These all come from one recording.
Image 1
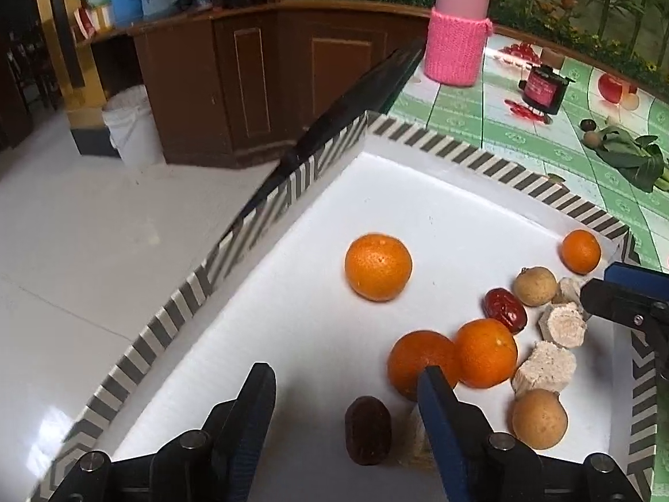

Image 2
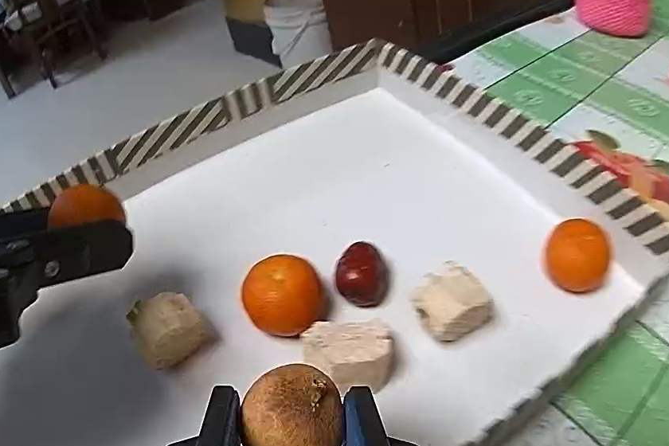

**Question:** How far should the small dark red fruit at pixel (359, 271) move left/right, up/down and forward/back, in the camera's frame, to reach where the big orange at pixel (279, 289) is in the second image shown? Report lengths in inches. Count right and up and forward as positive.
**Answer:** -1.3, -0.3, -0.4

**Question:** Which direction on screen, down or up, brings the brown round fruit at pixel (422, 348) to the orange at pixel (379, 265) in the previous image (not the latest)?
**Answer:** up

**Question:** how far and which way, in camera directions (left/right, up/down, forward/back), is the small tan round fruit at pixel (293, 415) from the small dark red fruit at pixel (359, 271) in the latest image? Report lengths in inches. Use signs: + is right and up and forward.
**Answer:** -1.1, -1.3, -3.4

